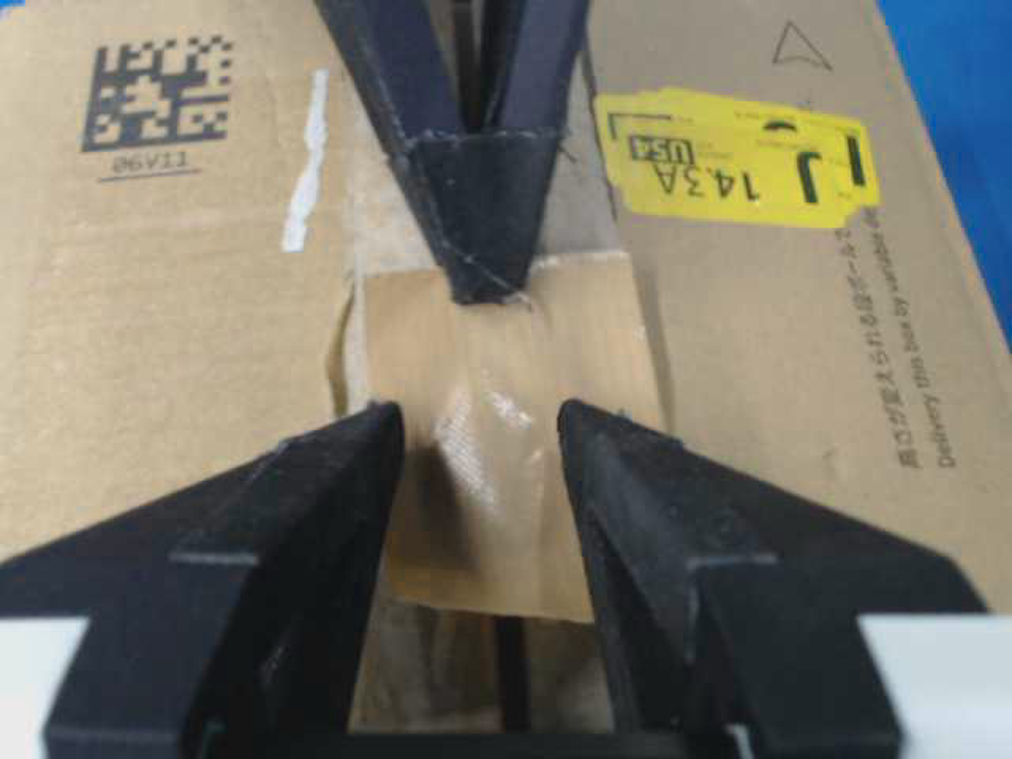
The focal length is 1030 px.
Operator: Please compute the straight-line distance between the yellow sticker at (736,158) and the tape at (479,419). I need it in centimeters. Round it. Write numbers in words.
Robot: Nine centimetres.
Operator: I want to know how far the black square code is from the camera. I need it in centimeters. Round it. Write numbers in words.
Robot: Twenty-two centimetres.
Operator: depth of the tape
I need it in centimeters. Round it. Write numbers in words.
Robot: Sixteen centimetres.
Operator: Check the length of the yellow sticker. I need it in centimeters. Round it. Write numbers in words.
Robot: Six centimetres.
